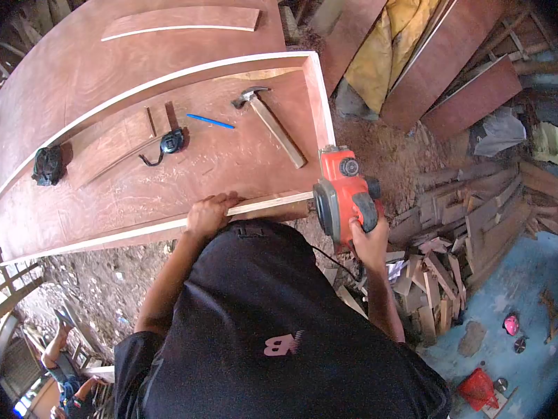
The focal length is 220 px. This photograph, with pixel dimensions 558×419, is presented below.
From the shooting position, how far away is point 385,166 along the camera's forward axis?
1629 millimetres

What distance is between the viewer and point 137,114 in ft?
1.441

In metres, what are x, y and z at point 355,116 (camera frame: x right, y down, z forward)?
(0.566, -0.688, 1.406)

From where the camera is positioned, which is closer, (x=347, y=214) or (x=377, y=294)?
(x=377, y=294)

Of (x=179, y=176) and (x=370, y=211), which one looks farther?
(x=179, y=176)

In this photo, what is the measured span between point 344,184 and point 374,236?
0.132m

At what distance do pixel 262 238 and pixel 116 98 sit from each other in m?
0.535

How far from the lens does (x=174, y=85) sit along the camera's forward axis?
1.460 feet

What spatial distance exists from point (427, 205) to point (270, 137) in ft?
5.932

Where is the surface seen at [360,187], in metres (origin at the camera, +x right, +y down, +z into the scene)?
(0.174, -0.048, 0.436)

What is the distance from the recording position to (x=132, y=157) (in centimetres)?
50.7

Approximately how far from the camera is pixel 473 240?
54.84 inches

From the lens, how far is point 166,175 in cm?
54.3

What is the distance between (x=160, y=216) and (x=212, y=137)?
0.917 feet

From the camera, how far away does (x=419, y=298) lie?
1.482 metres

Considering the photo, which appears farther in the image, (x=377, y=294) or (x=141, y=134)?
(x=141, y=134)

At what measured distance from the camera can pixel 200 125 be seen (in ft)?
1.716

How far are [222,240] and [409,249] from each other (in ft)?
5.706

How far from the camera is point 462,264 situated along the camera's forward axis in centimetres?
140.8

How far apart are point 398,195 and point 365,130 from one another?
2.181 feet

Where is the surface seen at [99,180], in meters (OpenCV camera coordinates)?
(-0.579, -0.095, 0.505)
